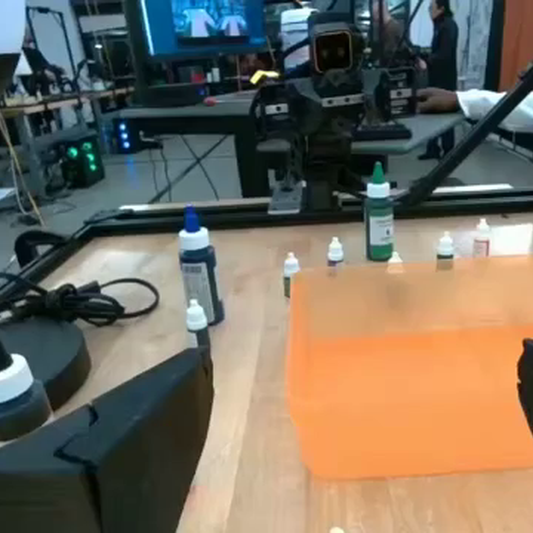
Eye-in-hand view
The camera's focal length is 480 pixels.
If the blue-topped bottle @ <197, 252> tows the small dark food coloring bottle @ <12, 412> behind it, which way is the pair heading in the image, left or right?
Right.
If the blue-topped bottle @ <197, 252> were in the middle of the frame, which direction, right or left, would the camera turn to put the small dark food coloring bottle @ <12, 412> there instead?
Left.
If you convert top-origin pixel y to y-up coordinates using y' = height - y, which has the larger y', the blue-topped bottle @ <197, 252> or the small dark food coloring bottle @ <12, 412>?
The blue-topped bottle.
